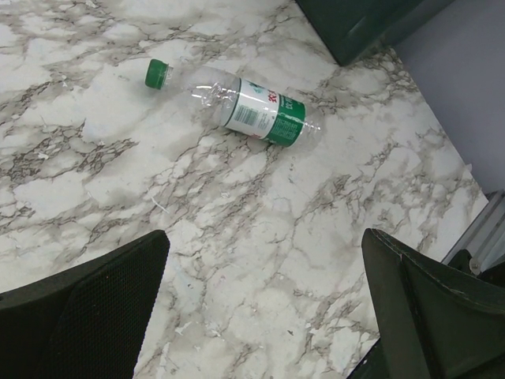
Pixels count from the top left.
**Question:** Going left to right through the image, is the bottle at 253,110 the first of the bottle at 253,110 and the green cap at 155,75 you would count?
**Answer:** no

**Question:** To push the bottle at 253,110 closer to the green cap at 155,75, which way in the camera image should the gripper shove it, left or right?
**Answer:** left

